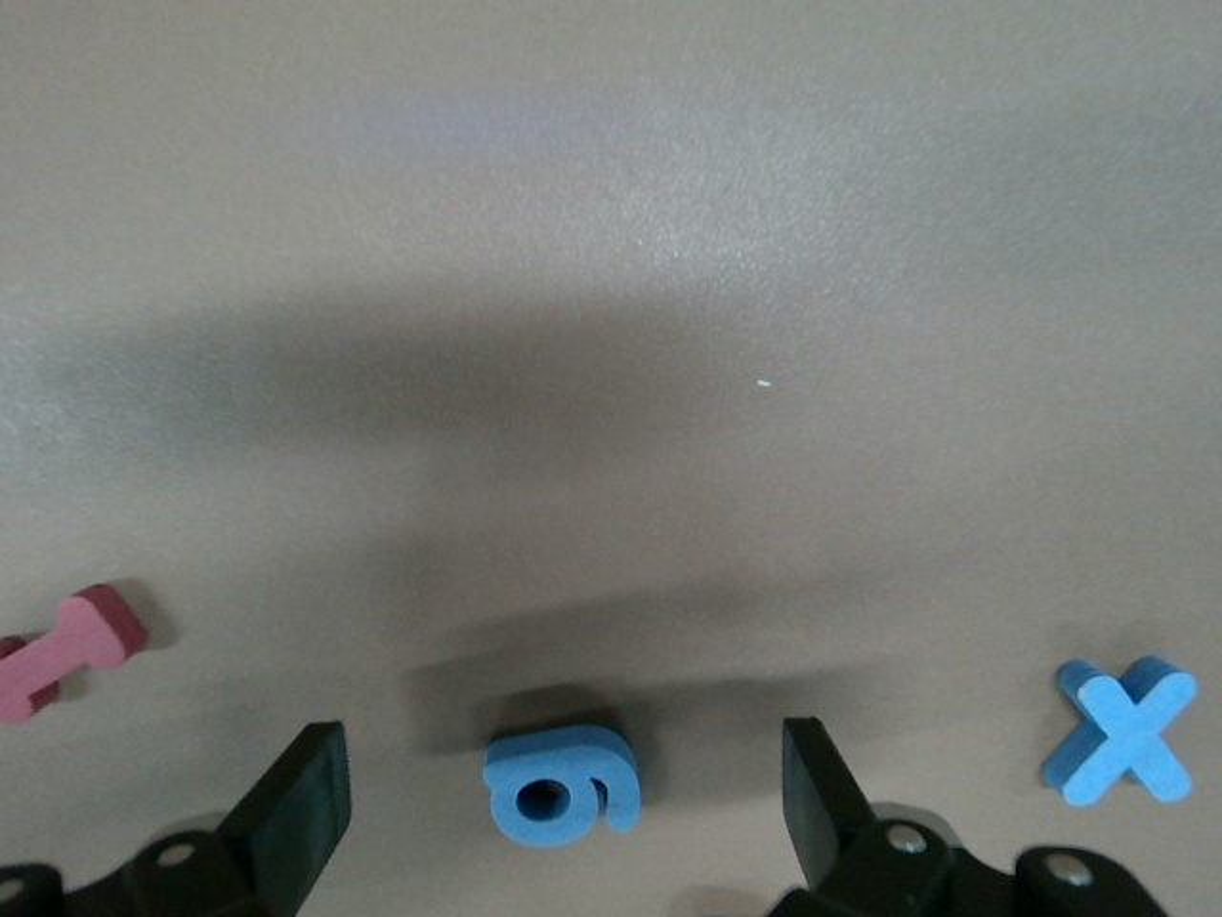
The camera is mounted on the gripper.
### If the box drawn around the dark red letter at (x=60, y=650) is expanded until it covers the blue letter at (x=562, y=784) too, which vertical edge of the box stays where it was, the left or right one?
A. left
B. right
A.

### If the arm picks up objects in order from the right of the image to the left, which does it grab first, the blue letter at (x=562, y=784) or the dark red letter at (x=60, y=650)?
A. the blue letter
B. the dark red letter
A.

